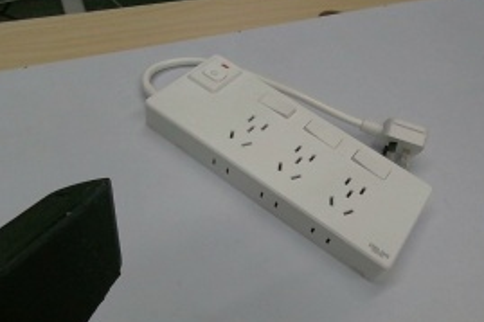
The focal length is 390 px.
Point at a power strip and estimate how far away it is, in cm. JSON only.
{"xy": [346, 196], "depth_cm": 27.4}
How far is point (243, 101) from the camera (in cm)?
30.9
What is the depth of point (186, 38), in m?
0.413
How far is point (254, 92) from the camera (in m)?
0.317
